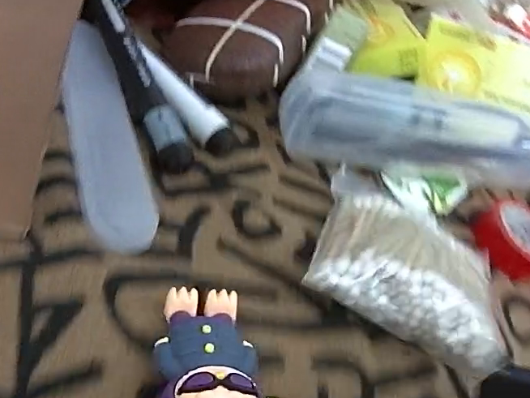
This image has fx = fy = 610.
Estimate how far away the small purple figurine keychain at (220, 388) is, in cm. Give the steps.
Actual size ≈ 2.5 cm
Endpoints: (161, 393), (258, 386)
Apparent size = sqrt((258 - 161)^2 + (393 - 386)^2) = 97 px
Distance from the camera = focal length * actual size / apparent size = 610 * 2.5 / 97 = 15.7 cm
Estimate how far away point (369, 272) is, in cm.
21.6
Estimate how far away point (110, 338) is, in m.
0.19
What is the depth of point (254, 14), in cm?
28.9
